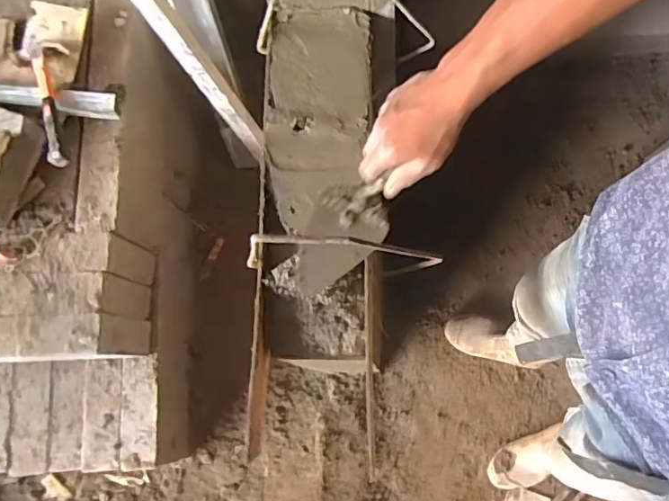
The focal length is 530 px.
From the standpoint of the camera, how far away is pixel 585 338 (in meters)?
0.38

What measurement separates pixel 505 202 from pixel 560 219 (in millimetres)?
152

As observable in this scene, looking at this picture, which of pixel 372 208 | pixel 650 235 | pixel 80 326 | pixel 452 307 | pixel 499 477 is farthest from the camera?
pixel 452 307

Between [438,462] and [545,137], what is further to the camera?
[545,137]

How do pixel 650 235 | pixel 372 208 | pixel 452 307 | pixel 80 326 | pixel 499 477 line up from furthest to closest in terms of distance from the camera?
pixel 452 307 → pixel 499 477 → pixel 80 326 → pixel 372 208 → pixel 650 235

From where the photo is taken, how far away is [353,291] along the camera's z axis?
0.67 meters

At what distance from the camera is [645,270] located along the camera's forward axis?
0.34 metres

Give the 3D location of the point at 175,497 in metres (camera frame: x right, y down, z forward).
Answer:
(-0.357, 0.575, 1.280)

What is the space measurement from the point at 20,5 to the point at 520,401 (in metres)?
1.36

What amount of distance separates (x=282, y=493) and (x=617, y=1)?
117.5cm

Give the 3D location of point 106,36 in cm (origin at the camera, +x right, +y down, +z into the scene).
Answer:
(-44.0, -42.3, 115.0)

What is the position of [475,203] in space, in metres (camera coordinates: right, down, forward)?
(0.388, -0.127, 1.406)

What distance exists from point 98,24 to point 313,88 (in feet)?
2.04

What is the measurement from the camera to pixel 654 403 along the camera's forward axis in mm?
316

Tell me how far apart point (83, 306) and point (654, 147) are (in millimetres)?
1411

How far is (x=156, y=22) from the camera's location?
3.204 ft

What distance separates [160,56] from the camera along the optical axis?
123.3cm

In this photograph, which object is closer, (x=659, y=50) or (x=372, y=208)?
(x=372, y=208)

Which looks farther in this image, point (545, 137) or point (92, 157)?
point (545, 137)

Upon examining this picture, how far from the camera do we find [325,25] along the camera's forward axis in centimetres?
75.7

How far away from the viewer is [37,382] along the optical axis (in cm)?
120.1

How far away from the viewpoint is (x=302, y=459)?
1.25 m

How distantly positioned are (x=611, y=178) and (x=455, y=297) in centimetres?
54.2
